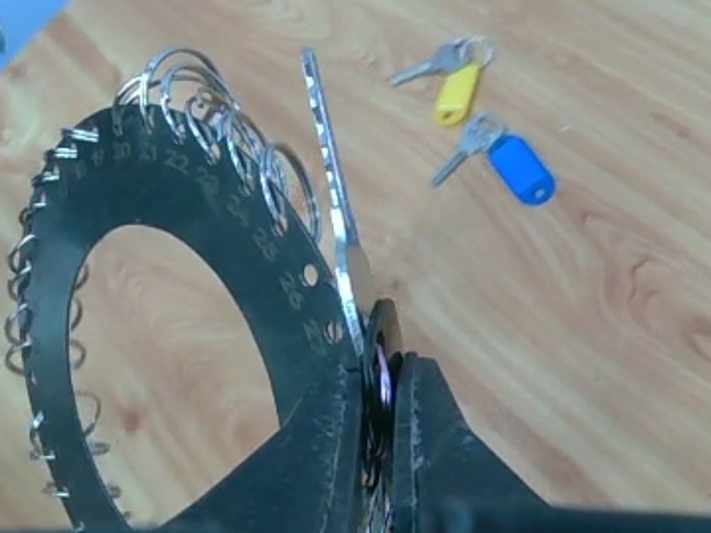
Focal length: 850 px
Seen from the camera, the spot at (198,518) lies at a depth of 8.0cm.
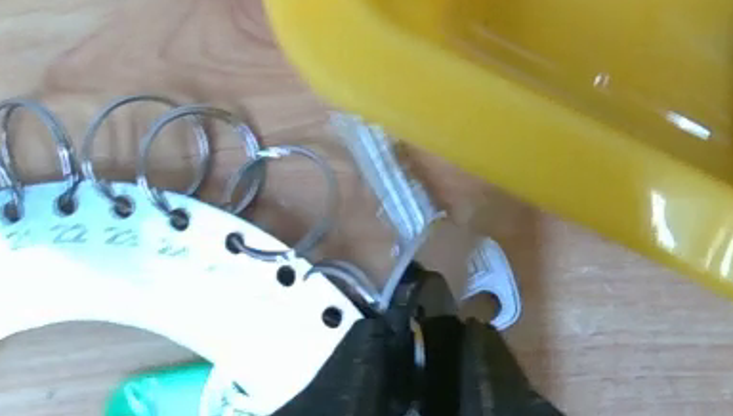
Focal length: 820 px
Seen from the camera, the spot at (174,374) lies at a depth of 16.8cm.
